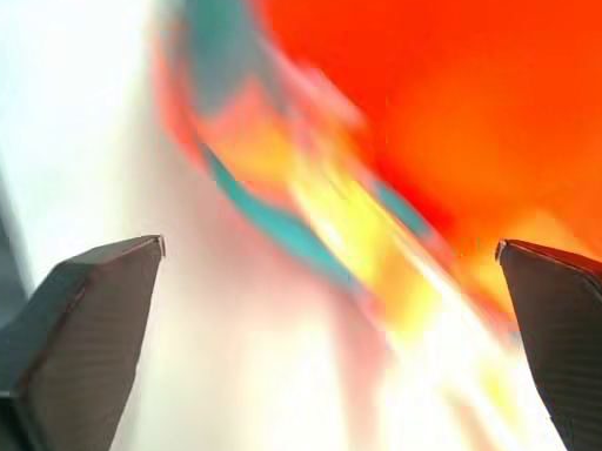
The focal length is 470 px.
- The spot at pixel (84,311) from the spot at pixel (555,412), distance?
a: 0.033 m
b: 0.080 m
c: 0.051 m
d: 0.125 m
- b
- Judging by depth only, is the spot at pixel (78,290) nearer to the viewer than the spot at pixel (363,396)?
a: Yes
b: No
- a
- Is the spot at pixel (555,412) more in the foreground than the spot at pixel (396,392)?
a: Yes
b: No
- a
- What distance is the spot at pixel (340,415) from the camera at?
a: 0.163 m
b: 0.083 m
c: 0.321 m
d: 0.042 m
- a
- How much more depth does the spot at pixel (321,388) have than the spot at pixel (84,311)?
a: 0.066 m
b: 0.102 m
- b
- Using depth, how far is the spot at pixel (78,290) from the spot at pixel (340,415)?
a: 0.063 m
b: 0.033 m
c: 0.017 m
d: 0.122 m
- d
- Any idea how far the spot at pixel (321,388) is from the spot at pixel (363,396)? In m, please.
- 0.016 m.
